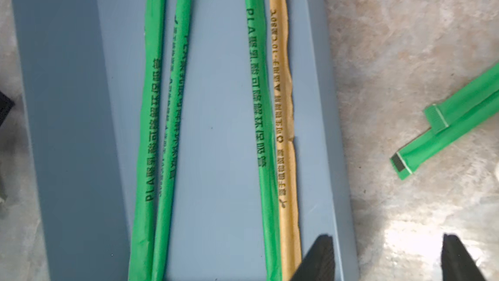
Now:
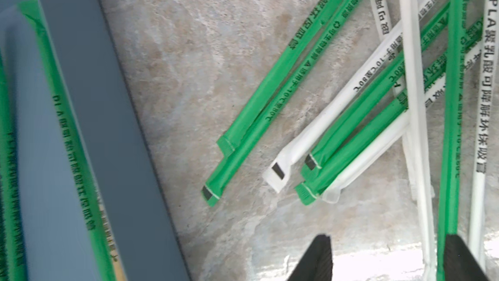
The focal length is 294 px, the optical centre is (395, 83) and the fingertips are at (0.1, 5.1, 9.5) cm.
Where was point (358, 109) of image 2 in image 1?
out of view
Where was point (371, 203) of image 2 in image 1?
out of view
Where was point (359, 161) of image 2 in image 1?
out of view
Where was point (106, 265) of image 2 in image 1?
[271, 208]
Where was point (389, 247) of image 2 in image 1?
out of view
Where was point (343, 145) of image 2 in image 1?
out of view
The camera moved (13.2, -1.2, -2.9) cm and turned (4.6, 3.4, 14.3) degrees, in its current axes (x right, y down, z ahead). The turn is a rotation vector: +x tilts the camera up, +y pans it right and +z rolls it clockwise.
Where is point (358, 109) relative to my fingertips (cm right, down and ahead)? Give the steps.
In image 1: out of view, so can't triangulate
Estimated depth ≈ 17.4 cm
Right of the camera ≈ -2.1 cm
Down from the camera ≈ 1.4 cm
Offset = (right, down, depth) - fingertips = (-2.1, 1.4, 17.4) - (0.1, 5.1, 9.5) = (-2.2, -3.7, 7.9) cm
If I closed now, would that point be between the fingertips? no
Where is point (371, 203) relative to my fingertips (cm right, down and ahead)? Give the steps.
In image 1: out of view, so can't triangulate
Estimated depth ≈ 18.5 cm
Right of the camera ≈ -1.5 cm
Down from the camera ≈ 7.0 cm
Offset = (right, down, depth) - fingertips = (-1.5, 7.0, 18.5) - (0.1, 5.1, 9.5) = (-1.6, 1.9, 9.0) cm
If I closed now, would that point be between the fingertips? no
